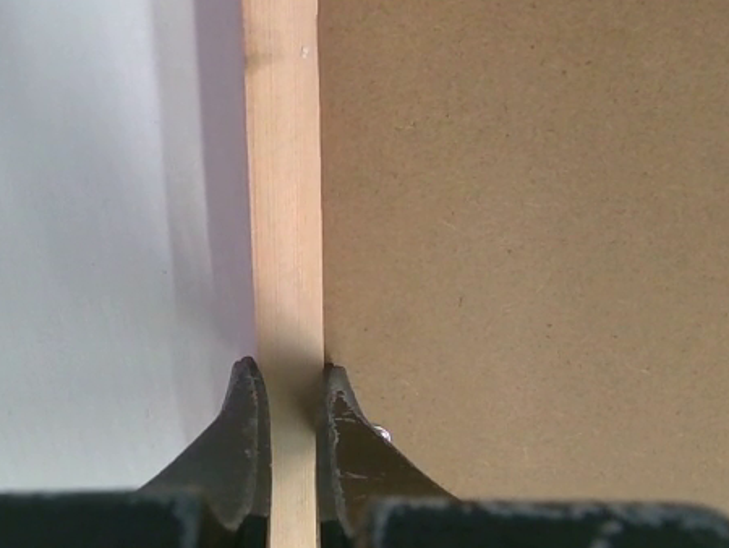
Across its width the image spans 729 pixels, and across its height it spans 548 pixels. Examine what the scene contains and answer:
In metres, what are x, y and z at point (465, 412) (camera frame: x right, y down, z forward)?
(0.026, 0.035, 0.163)

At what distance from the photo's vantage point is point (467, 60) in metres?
0.14

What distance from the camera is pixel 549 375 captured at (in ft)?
0.54

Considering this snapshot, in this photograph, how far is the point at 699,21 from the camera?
14.9 cm

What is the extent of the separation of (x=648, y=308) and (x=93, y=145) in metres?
0.14

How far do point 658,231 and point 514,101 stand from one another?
4.9cm

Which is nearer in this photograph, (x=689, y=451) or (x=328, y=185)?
(x=328, y=185)

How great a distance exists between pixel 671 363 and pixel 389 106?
3.91 inches

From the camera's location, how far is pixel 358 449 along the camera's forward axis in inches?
3.67

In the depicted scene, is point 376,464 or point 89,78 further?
point 89,78

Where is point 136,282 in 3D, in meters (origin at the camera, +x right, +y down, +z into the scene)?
(-0.054, 0.002, 0.145)

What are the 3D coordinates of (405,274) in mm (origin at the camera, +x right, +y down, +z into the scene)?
(9, 0, 151)

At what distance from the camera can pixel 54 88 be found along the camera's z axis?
0.13 meters

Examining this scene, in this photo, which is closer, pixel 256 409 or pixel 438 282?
pixel 256 409

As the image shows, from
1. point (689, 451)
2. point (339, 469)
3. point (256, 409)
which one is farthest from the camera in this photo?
point (689, 451)

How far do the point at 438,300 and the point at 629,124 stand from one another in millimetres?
59

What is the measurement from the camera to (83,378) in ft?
0.48

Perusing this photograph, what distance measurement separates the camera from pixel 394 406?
159mm

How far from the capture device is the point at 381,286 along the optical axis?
150mm

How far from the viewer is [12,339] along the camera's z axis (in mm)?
142

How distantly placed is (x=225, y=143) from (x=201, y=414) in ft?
0.22

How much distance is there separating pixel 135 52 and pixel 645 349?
142 mm

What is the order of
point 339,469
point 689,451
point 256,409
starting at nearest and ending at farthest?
point 339,469 → point 256,409 → point 689,451
